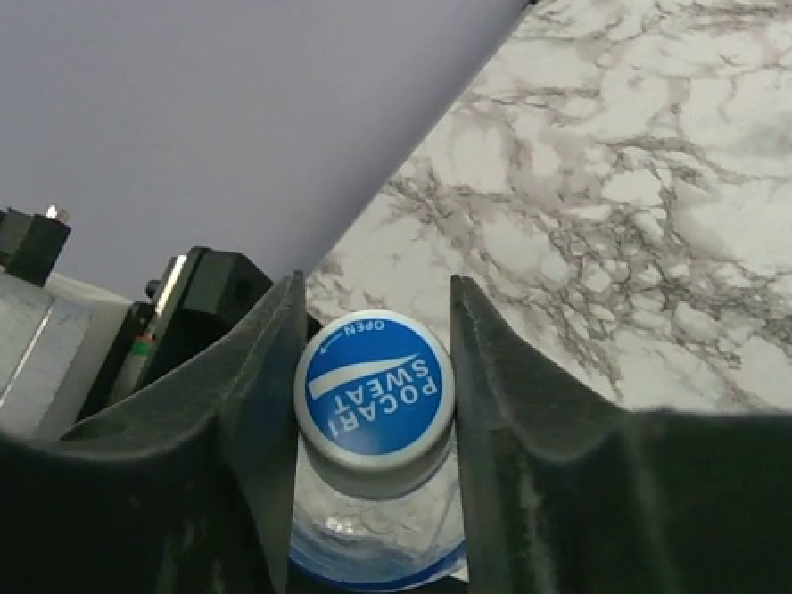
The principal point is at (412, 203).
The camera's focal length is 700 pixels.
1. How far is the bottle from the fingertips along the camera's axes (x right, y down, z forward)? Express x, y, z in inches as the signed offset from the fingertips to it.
(-0.1, 1.9, 0.2)
